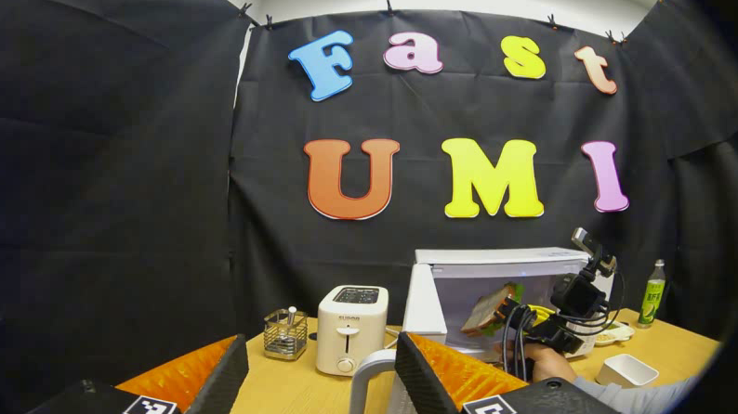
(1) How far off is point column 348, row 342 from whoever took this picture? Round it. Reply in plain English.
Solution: Along the camera's viewing axis, point column 348, row 342 is 44 centimetres out.
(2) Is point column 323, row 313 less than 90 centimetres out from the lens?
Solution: Yes
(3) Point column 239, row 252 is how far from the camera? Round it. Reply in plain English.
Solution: Measured from the camera, point column 239, row 252 is 96 centimetres away.
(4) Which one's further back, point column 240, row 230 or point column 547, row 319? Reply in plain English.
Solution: For point column 240, row 230 versus point column 547, row 319, the deeper object is point column 240, row 230.
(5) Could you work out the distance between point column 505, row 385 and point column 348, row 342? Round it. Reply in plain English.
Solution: The Euclidean distance from point column 505, row 385 to point column 348, row 342 measures 41 centimetres.
